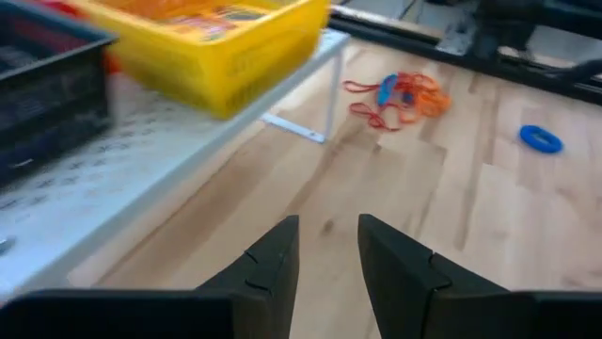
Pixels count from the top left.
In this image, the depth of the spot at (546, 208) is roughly fourteen inches.
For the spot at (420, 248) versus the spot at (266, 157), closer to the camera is the spot at (420, 248).
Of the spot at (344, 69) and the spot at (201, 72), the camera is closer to the spot at (201, 72).
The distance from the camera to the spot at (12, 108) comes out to five inches.
